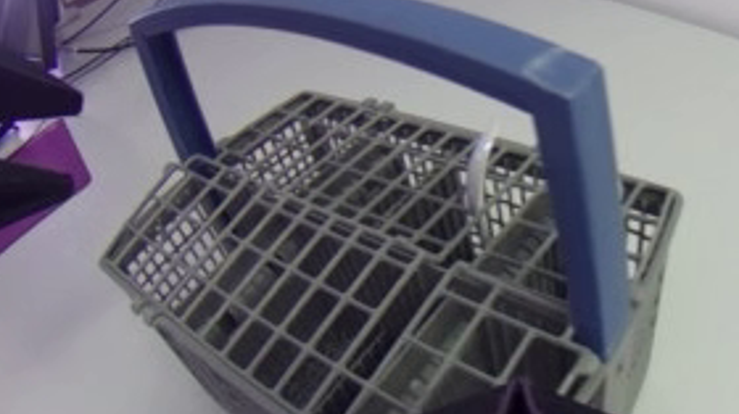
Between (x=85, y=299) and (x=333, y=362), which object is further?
(x=85, y=299)

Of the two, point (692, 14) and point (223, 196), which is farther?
point (692, 14)

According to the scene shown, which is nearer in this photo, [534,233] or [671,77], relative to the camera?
[534,233]

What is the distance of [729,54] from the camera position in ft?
1.58

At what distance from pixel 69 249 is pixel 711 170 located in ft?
1.78

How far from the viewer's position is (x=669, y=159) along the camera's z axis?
15.37 inches

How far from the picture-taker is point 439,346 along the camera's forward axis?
182 mm

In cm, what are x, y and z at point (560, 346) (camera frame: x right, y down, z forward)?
(5.3, 3.9, 15.9)

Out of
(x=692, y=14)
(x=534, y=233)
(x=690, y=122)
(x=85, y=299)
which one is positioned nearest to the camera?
(x=534, y=233)

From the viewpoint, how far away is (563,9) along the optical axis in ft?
2.02

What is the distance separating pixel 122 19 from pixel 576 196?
1.14 metres

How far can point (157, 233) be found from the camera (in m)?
0.27

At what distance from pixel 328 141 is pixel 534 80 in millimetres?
180

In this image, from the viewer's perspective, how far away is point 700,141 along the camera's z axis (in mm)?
397

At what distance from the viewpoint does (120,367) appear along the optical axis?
1.253 feet

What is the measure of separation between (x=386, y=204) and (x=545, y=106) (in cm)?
12.7

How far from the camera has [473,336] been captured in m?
0.17

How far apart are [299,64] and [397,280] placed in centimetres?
50.0

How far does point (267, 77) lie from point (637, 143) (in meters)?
0.41

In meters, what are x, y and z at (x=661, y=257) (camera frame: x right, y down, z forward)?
(0.098, 0.017, 0.187)

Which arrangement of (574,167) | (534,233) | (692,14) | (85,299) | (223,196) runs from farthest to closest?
1. (692,14)
2. (85,299)
3. (223,196)
4. (534,233)
5. (574,167)

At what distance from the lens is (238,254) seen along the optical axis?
9.19 inches

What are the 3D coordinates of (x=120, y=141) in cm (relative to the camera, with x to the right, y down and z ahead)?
(-29.1, -7.6, 64.7)
